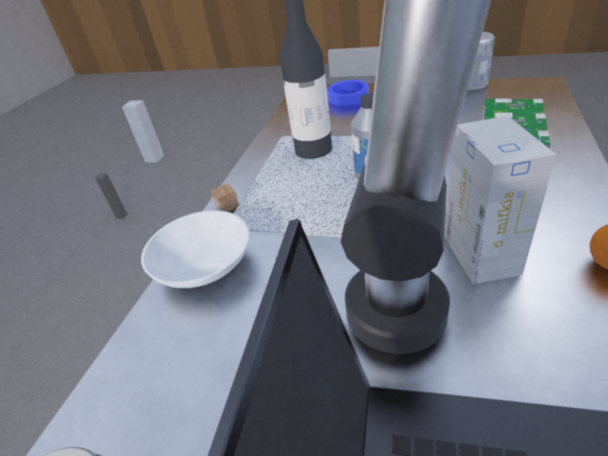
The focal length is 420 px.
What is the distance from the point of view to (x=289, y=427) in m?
0.239

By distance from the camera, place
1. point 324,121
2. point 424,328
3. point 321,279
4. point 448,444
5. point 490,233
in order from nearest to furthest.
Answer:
point 321,279
point 448,444
point 424,328
point 490,233
point 324,121

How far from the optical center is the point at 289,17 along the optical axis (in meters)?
0.676

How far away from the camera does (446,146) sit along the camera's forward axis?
329mm

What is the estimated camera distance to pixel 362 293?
1.594 feet

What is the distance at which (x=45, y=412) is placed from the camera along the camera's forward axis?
1336mm

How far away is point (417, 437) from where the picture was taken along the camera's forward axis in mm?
376

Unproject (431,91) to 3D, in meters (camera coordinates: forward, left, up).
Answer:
(0.291, -0.089, 0.095)

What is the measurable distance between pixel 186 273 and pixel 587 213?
22.72 inches

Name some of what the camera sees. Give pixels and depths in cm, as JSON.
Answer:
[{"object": "cube", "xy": [225, 197], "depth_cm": 69.5}, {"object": "bowl", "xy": [195, 249], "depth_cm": 63.9}, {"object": "box", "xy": [495, 197], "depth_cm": 43.7}]

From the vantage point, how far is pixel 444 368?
0.438 metres

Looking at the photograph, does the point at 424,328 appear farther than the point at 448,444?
Yes

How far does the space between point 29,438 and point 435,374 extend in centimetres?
137.8

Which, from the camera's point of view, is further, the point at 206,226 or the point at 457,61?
the point at 206,226

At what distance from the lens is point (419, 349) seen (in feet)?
1.481

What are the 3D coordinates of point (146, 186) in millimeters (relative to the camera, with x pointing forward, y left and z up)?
(2374, 899, 236)

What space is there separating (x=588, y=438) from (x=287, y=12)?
67.4 centimetres

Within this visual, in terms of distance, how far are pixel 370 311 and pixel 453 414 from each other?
0.128m
